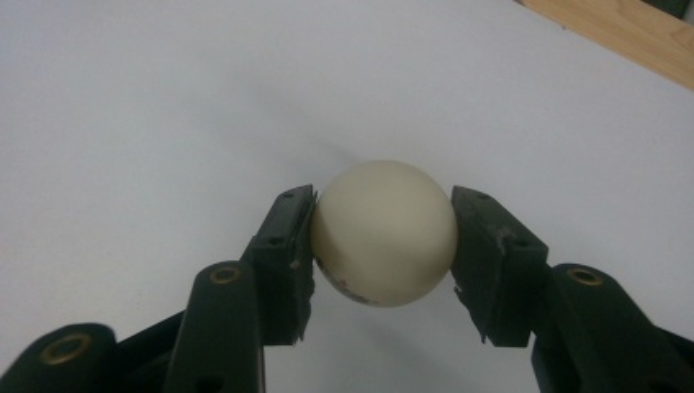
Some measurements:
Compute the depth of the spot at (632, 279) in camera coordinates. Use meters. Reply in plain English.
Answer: From where the picture was taken, the spot at (632, 279) is about 0.190 meters away.
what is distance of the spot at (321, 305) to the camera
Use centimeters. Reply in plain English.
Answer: The camera is separated from the spot at (321, 305) by 17.0 centimeters.
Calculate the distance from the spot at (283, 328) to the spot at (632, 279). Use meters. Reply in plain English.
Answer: The segment joining the spot at (283, 328) and the spot at (632, 279) has a length of 0.203 meters.
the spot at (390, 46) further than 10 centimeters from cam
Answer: Yes
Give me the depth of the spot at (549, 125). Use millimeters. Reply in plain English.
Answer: The spot at (549, 125) has a depth from the camera of 220 millimeters.
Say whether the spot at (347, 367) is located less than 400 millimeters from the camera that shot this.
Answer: Yes
